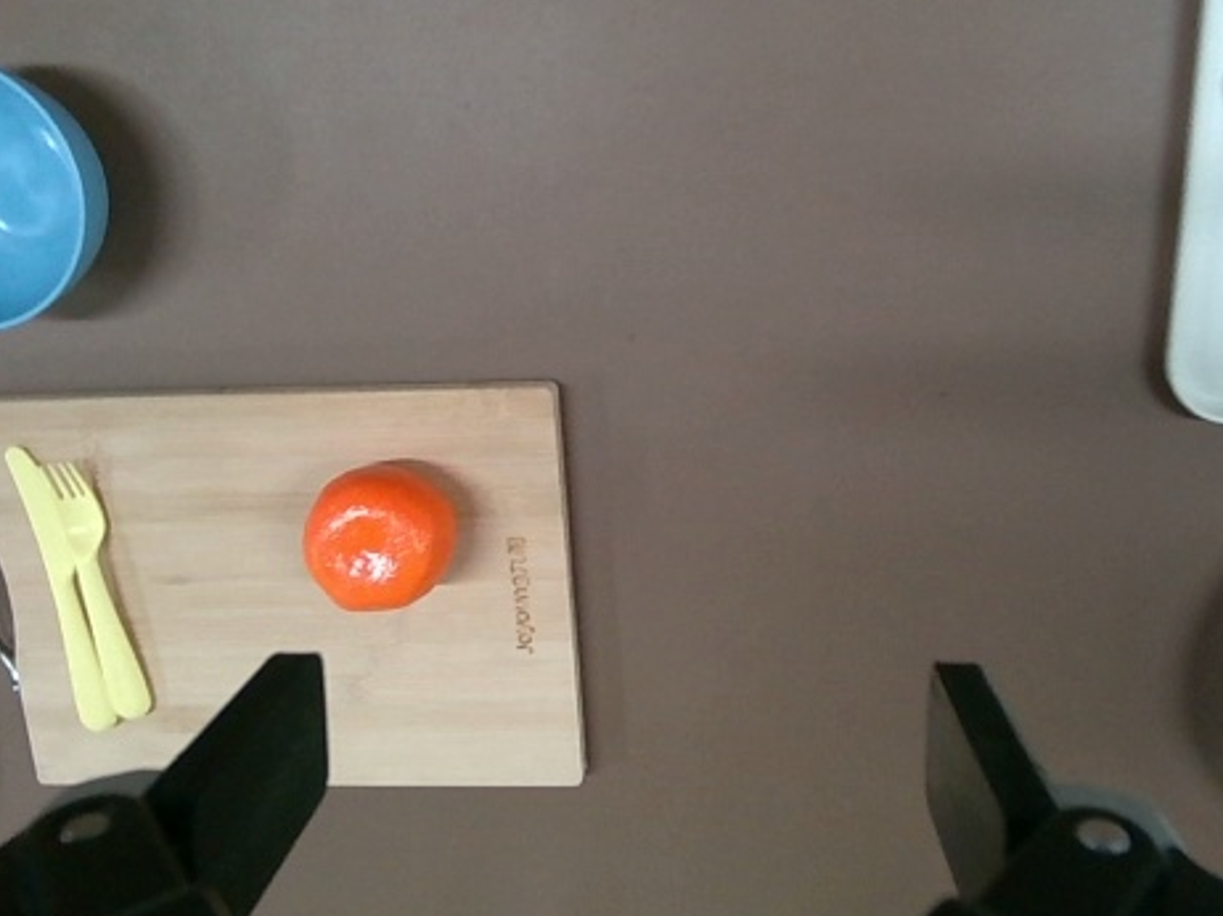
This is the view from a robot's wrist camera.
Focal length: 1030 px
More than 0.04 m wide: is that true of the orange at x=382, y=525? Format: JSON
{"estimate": true}

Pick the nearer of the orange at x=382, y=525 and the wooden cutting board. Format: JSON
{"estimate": "orange"}

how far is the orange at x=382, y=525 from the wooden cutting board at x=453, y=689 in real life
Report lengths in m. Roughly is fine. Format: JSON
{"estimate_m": 0.13}

